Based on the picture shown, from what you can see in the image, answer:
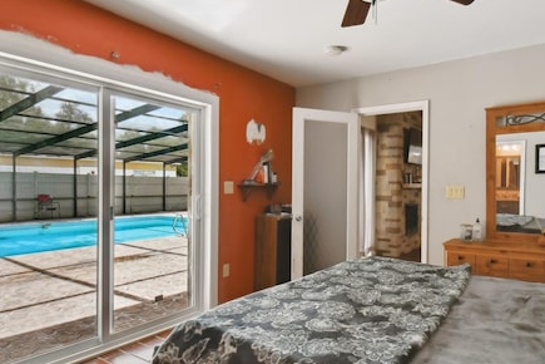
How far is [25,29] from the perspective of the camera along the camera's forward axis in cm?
242

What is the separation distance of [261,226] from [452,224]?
6.44 ft

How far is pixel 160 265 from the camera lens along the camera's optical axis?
5175mm

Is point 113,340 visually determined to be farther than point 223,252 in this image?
No

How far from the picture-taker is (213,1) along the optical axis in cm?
256

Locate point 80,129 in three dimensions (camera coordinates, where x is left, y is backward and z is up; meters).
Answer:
(1.37, -2.89, 0.38)

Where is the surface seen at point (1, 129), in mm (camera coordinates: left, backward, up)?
(1692, -2593, 327)

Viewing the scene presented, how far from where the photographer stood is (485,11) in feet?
7.90

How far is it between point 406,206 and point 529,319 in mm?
4675

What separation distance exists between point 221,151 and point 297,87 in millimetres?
1537

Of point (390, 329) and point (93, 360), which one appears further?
point (93, 360)

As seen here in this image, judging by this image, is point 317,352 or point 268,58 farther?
point 268,58

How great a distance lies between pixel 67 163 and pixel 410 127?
189 inches

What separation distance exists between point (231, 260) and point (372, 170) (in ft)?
9.29

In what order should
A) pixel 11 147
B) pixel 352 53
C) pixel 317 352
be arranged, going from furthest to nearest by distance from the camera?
1. pixel 352 53
2. pixel 11 147
3. pixel 317 352

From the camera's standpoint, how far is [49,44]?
2.51 m

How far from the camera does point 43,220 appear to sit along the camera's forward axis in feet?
9.47

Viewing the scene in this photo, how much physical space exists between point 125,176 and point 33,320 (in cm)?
139

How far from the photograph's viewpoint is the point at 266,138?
4.16m

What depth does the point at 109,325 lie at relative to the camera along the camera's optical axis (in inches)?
113

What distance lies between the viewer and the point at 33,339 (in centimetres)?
290

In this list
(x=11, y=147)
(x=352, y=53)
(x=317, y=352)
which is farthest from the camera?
(x=352, y=53)

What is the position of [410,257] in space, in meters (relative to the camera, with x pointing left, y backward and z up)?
(-2.26, -5.67, -1.24)
